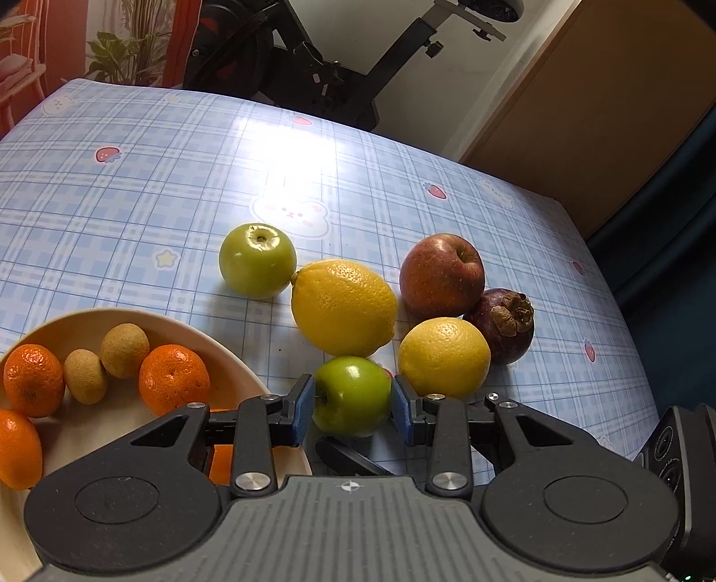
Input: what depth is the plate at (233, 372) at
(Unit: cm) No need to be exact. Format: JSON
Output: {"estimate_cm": 16}
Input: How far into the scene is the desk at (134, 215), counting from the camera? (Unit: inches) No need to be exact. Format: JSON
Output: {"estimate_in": 8}
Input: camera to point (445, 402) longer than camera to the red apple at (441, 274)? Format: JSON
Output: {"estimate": false}
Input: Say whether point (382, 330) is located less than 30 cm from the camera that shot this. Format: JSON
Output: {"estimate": true}
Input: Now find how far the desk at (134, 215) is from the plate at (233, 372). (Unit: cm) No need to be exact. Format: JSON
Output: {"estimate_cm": 15}
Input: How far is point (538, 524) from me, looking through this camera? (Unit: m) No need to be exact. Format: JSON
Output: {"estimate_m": 0.04}
